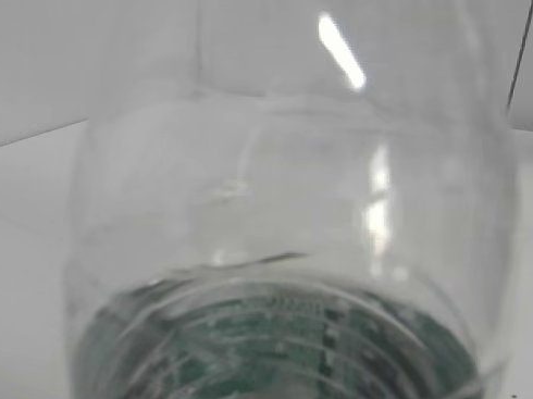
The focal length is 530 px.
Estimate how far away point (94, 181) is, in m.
0.40
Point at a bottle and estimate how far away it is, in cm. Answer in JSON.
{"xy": [294, 195], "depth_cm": 40.1}
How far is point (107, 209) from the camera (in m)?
0.36
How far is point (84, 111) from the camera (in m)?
0.55
